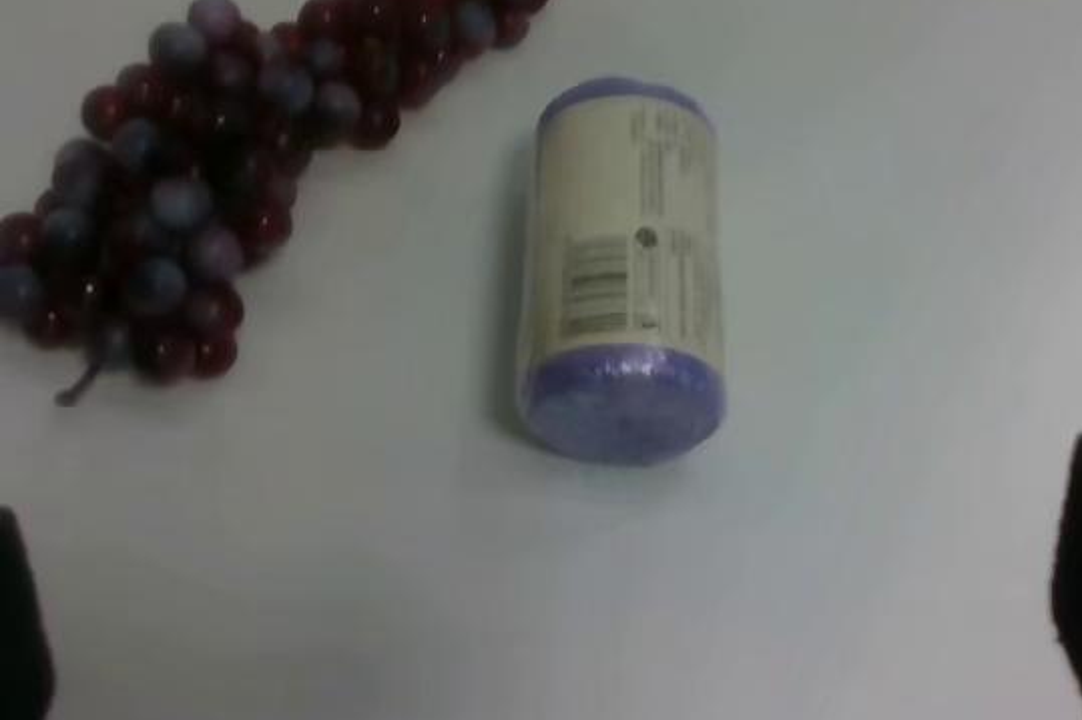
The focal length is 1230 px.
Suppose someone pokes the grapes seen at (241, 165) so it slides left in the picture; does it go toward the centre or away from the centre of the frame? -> Away from the centre
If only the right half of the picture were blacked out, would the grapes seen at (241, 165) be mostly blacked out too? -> No
